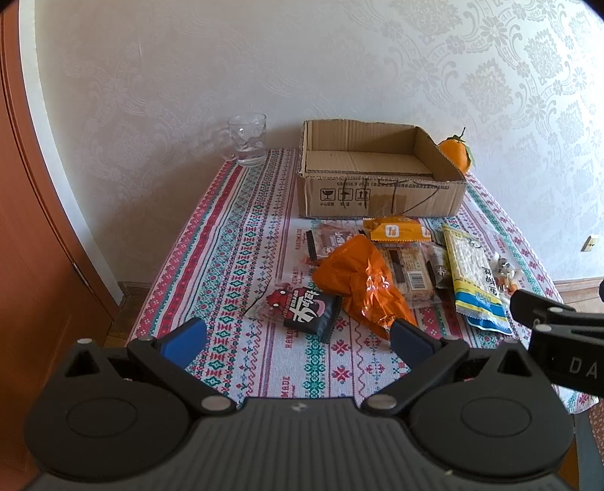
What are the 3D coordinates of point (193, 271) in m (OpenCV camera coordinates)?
(-0.131, 0.022, 0.334)

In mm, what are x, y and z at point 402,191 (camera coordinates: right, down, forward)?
(144, -86, 360)

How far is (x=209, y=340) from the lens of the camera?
261mm

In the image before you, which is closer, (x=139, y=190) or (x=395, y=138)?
(x=395, y=138)

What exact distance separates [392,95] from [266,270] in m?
0.455

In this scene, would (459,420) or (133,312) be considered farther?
(133,312)

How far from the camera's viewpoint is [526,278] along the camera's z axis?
0.296m

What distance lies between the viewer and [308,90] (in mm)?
504

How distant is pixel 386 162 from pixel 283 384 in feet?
1.517

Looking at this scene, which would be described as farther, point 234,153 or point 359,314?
point 234,153

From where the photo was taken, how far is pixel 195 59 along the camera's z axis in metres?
0.453

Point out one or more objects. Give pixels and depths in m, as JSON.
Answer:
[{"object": "black packet", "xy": [311, 314], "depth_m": 0.263}, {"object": "patterned tablecloth", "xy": [226, 242], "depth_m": 0.376}]

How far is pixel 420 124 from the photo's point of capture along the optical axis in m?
0.535

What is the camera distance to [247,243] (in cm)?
37.3

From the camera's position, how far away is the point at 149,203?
0.695 meters

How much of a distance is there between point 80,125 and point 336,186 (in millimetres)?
699

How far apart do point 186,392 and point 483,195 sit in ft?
1.884

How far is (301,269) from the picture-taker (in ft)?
1.093
